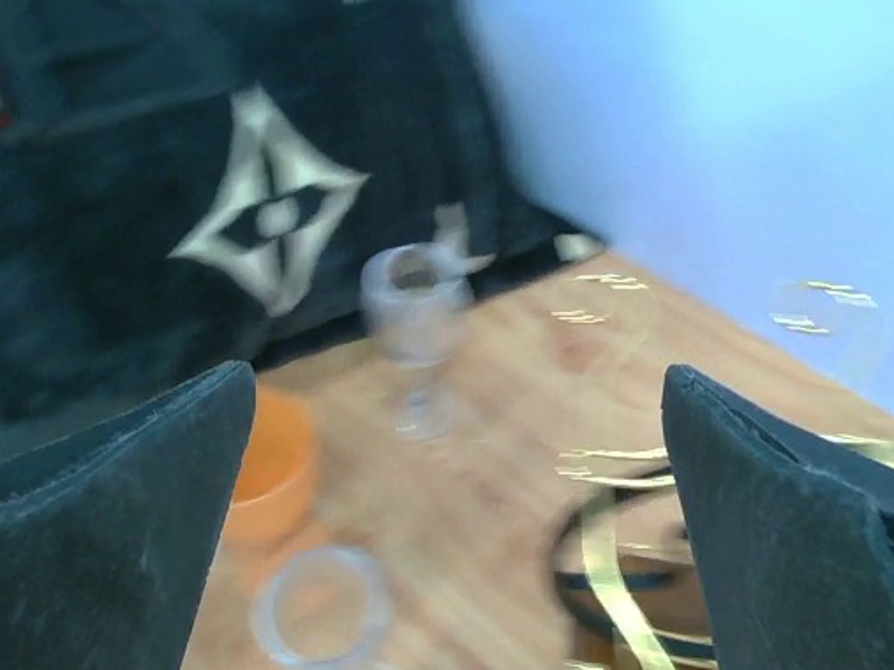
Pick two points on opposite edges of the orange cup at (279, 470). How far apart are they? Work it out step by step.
Actual size ≈ 9.5 cm
Endpoints: (261, 546), (297, 397)
Apparent size = √((297 - 261)² + (546 - 397)²) = 153 px
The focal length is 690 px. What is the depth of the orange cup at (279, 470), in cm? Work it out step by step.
Depth = focal length × actual size / apparent size = 690 × 9.5 / 153 = 42.8 cm
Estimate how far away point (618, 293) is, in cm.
73.9
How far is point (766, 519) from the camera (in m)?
0.10
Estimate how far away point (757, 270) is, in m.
0.68
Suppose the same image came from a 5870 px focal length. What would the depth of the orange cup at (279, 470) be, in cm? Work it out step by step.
Depth = focal length × actual size / apparent size = 5870 × 9.5 / 153 = 364.5 cm
